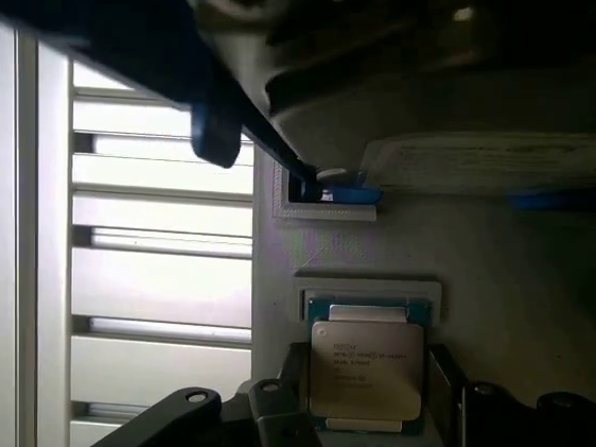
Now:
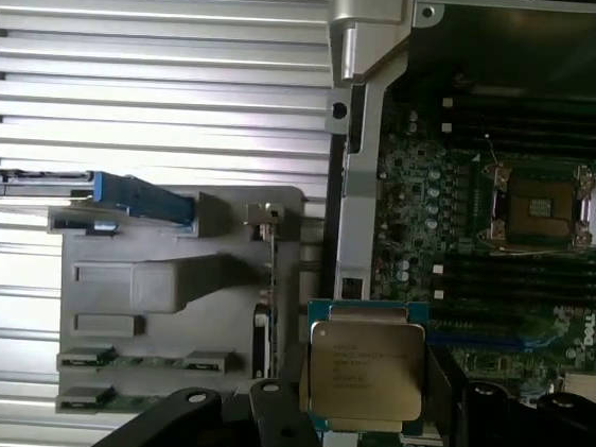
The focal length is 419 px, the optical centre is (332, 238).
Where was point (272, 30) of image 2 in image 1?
out of view
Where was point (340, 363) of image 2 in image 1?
moved
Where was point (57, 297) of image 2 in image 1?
[237, 345]
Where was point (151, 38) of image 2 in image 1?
out of view
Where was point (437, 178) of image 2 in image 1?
out of view
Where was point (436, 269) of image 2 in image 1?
out of view
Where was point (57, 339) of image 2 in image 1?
hidden
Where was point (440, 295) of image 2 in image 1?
out of view
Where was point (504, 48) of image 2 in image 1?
out of view
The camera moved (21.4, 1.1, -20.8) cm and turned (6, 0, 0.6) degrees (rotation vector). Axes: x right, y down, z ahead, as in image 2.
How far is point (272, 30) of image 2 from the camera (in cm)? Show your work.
Match in image 1: out of view, so can't triangulate
Depth ≈ 37.9 cm
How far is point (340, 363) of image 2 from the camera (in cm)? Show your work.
Match in image 1: it moved, so can't triangulate
Depth ≈ 14.0 cm
